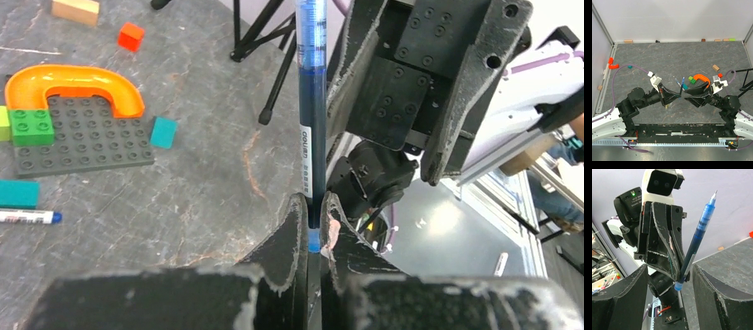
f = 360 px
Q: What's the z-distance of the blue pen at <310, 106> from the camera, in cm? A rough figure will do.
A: 12
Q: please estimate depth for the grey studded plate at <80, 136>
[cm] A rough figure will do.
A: 41
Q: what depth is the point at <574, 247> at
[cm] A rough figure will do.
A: 291
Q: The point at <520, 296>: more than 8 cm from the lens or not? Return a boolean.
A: False
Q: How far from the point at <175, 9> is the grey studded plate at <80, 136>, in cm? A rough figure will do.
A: 33
